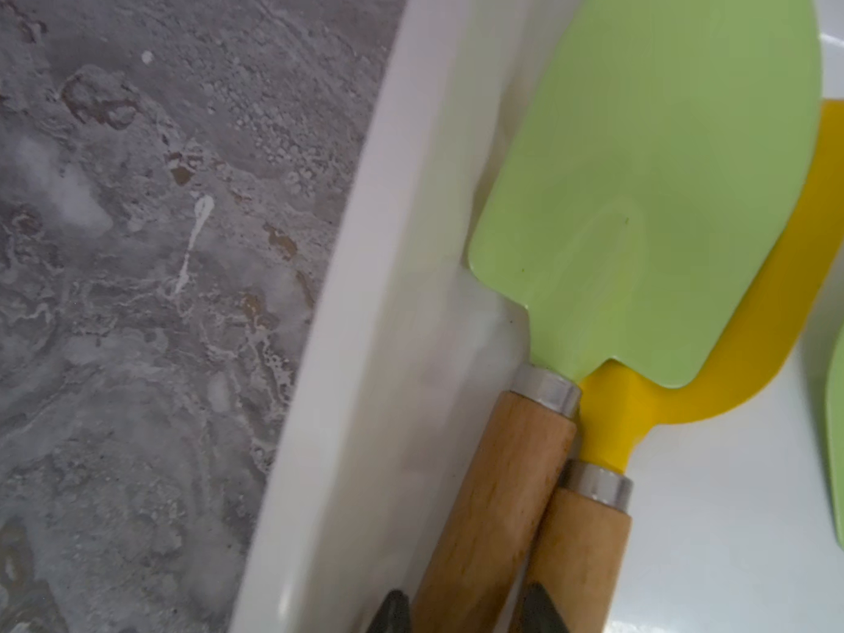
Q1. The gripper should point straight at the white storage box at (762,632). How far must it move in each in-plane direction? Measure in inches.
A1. Right: 3.5 in; down: 1.3 in.

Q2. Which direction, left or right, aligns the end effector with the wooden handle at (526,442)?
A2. Right.

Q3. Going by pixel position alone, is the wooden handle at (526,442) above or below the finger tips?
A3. Above.

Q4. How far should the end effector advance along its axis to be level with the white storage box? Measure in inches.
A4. About 0.5 in.

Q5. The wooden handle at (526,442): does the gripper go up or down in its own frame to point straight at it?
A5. Up.

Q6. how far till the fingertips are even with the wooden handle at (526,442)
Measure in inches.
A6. About 0.8 in.

